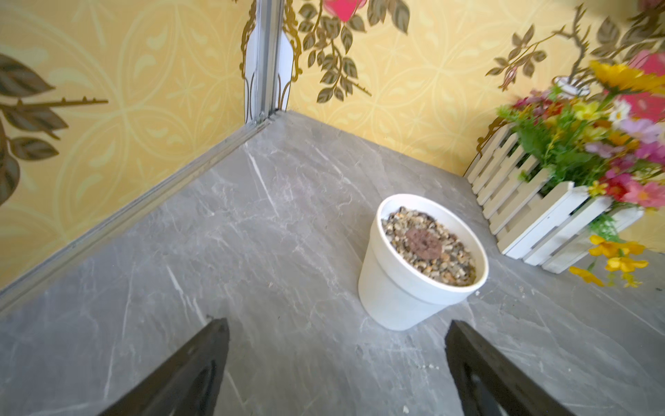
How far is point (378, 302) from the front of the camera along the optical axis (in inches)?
7.64

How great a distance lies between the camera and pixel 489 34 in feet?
1.262

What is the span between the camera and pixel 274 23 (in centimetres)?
43.4

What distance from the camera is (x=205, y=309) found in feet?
0.597

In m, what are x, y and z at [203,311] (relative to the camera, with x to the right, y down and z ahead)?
(-0.102, 0.080, 0.180)

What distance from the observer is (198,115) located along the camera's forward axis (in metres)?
0.348

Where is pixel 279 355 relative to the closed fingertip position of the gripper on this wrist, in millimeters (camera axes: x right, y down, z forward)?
(-41, 57, 78)

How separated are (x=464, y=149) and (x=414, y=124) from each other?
11.5 cm

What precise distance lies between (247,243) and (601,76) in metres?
0.404

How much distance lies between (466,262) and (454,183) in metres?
0.312

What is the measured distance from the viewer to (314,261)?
0.240 meters

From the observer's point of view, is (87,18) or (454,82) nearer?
(87,18)

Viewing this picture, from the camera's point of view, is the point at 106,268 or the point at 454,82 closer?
the point at 106,268

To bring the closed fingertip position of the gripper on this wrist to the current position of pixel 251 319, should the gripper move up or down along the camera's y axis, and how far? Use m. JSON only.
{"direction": "down", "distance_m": 0.038}

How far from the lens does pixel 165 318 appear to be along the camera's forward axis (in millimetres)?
171

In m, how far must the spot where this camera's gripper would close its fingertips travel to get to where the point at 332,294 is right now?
0.128

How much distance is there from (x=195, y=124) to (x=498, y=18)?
1.646 feet

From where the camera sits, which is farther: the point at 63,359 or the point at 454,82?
the point at 454,82

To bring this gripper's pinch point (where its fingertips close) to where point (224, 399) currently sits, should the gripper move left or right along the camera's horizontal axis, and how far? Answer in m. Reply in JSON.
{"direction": "left", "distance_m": 0.070}

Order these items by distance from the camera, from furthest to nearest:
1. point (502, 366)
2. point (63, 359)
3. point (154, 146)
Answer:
point (154, 146), point (63, 359), point (502, 366)

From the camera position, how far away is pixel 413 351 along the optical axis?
0.661 ft

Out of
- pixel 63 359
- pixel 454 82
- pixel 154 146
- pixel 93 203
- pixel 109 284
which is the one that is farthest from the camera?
pixel 454 82

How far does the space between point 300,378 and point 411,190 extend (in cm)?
30.8

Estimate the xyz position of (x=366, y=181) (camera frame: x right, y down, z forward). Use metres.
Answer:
(0.053, -0.030, 0.378)

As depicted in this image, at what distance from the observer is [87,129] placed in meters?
0.215

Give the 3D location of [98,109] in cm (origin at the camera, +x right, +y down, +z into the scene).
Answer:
(-22.3, -8.2, 21.9)

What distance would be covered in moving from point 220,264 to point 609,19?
615mm
